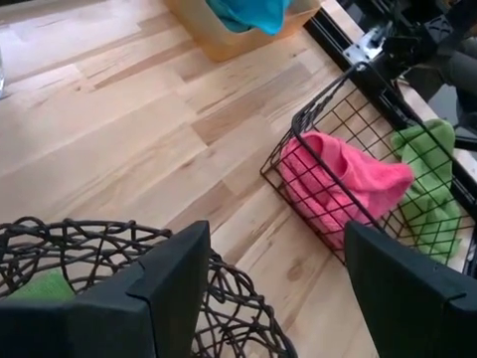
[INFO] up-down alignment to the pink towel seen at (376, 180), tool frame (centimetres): down by 8.5
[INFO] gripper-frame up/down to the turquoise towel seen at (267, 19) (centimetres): up by 11.9
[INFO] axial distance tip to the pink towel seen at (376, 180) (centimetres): 29.5
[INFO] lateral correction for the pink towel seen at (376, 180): right
